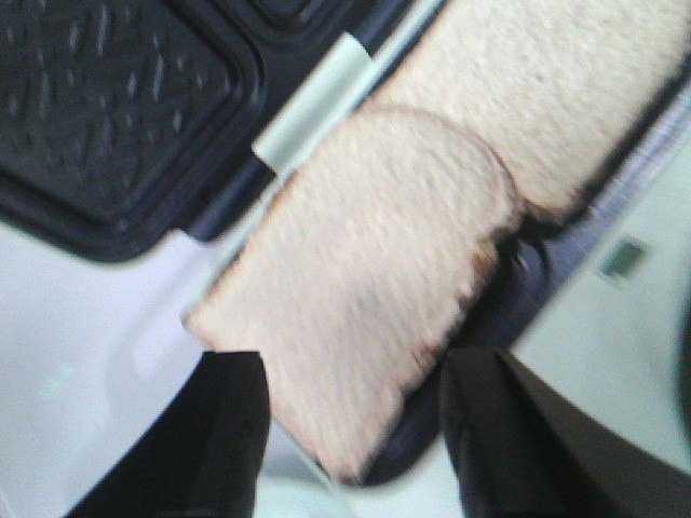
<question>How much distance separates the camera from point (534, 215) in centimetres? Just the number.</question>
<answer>19.9</answer>
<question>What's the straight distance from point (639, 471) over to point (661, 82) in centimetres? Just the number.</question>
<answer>17.3</answer>
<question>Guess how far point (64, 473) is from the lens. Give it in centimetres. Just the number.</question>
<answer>31.8</answer>
